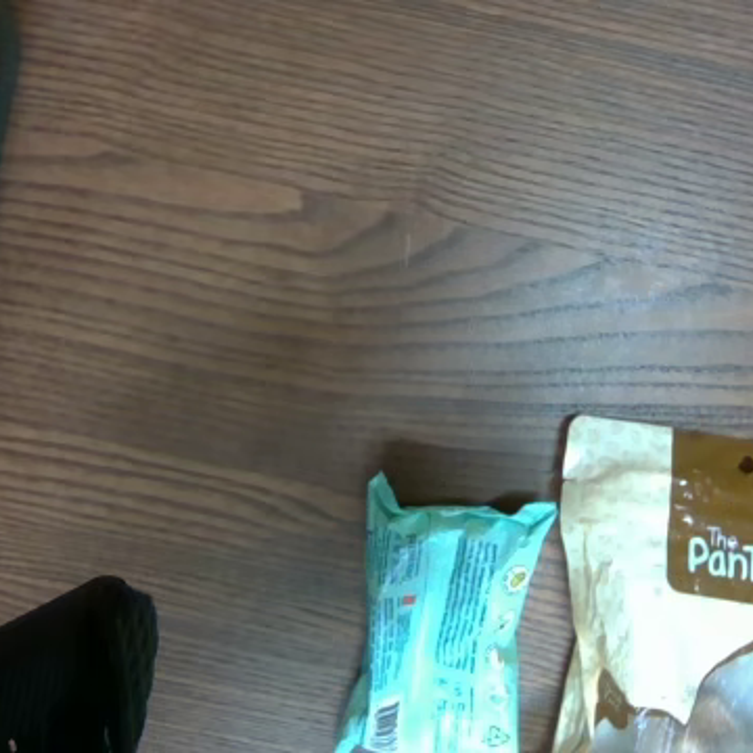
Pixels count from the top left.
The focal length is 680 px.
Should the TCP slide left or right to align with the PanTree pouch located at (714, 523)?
right
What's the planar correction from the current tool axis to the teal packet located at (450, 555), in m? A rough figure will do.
left: 0.01; down: 0.11
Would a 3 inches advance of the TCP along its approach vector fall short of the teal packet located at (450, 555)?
Yes.
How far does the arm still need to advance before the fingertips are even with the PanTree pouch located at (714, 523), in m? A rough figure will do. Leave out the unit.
0.15
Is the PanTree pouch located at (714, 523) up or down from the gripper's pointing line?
down
